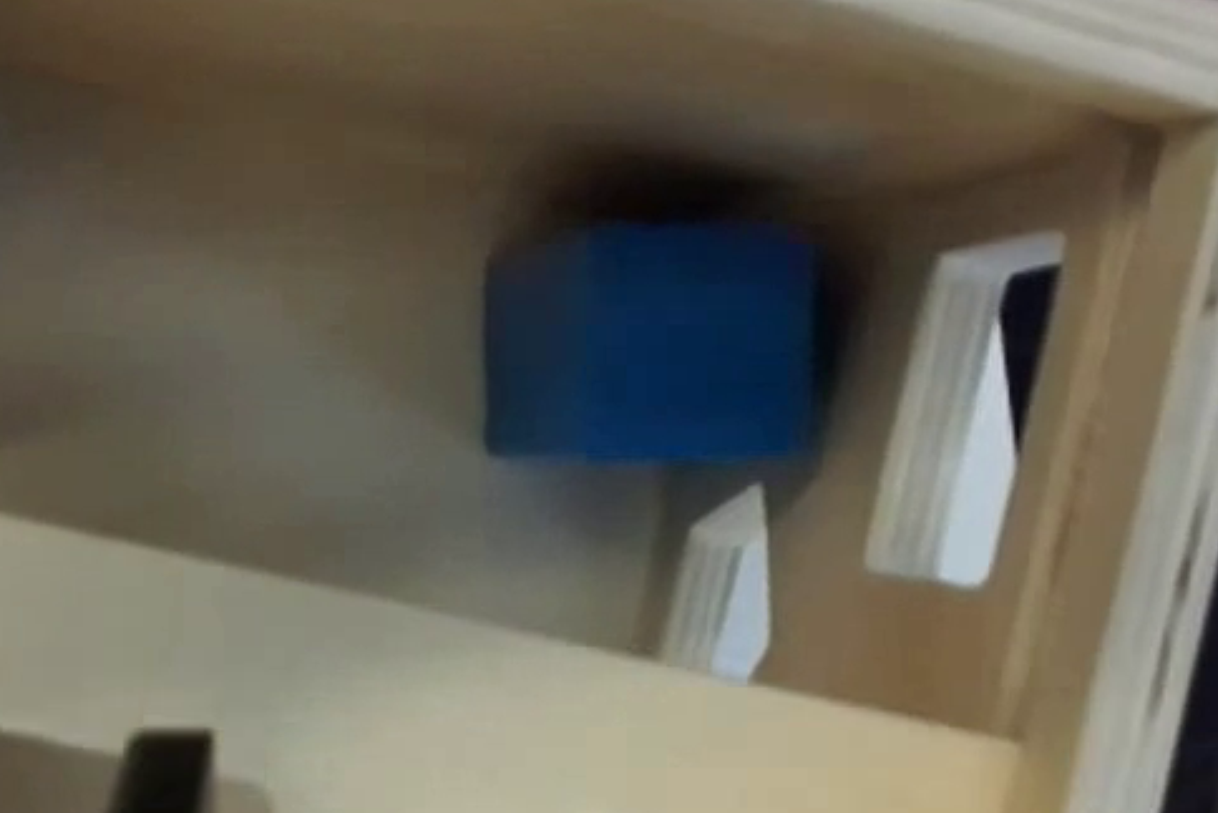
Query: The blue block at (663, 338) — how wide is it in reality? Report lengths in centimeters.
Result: 3.1 centimeters
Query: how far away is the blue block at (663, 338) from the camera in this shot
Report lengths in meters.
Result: 0.242 meters
